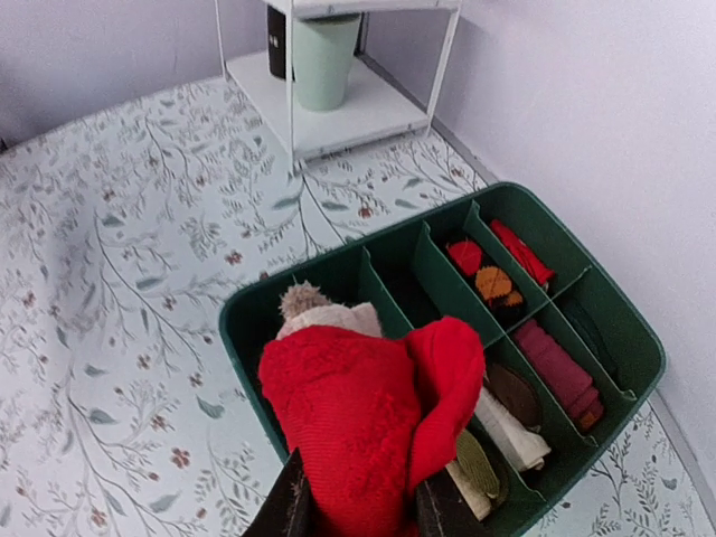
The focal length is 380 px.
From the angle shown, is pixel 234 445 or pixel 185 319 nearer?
pixel 234 445

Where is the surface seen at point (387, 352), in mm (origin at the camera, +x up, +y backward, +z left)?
(-20, -85, -6)

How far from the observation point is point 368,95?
505mm

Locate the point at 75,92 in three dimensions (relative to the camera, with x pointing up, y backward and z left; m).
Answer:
(0.307, -0.497, 0.503)

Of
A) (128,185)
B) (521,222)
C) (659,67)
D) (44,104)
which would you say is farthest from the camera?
(44,104)

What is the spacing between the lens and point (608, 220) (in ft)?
1.151

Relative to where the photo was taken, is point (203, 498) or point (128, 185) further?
point (128, 185)

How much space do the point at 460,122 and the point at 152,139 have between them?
0.451 m

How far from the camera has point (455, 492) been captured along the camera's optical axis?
0.066 meters

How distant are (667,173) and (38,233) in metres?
0.698

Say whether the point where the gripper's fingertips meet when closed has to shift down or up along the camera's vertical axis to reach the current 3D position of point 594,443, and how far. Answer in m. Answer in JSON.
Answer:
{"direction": "down", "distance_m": 0.075}

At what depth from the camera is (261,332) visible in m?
0.297

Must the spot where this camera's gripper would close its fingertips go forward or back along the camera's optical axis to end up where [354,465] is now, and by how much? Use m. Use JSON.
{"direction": "back", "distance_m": 0.027}

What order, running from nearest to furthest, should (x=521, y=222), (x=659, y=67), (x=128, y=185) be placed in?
(x=659, y=67)
(x=521, y=222)
(x=128, y=185)

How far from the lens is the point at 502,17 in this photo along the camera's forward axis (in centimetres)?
37.1

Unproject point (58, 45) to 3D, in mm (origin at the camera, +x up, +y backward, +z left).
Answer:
(364, -418, 496)

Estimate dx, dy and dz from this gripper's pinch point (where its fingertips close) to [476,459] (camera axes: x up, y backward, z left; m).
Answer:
(-0.071, -0.121, -0.073)

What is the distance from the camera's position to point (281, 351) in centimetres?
8.3

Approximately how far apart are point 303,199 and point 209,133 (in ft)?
0.630

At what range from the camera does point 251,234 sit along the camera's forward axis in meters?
0.390

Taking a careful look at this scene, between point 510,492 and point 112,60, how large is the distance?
78.1 centimetres

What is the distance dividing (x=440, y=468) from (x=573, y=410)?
0.243 m

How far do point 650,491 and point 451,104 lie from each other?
0.564 m

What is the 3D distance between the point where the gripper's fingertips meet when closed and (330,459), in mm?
29

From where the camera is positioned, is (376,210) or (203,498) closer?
(203,498)

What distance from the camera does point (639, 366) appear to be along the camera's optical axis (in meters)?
0.276

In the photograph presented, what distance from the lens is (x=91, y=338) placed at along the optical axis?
0.301m
